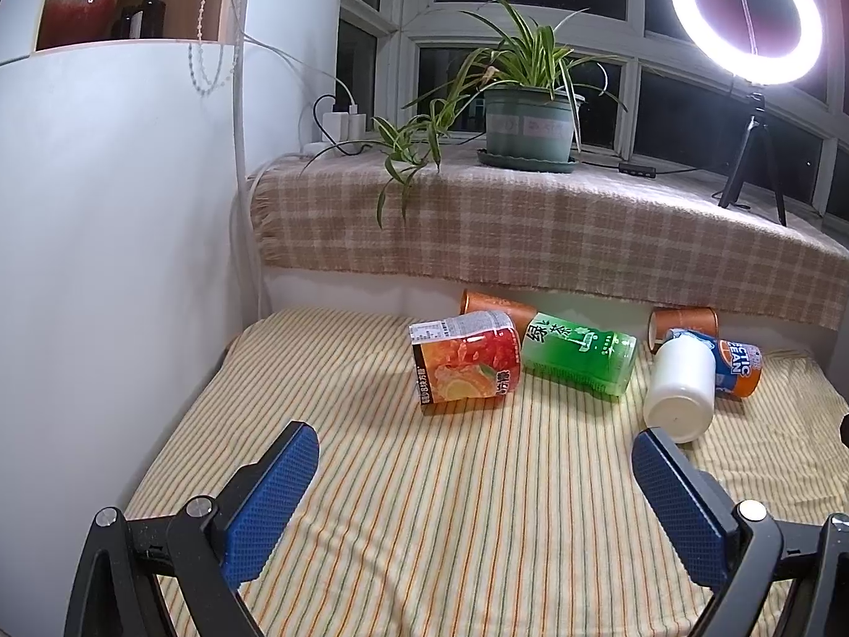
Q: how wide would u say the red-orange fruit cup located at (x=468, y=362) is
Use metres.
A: I'd estimate 0.096 m.
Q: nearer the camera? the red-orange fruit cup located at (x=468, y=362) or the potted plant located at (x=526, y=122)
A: Looks like the red-orange fruit cup.
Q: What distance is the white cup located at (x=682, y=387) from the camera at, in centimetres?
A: Roughly 30.4 cm from the viewpoint.
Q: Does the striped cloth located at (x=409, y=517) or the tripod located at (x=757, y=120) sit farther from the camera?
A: Farther: the tripod
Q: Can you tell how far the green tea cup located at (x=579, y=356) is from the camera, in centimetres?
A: Looks like 37.9 cm.
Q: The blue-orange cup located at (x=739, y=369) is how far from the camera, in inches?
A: Close to 14.1 in.
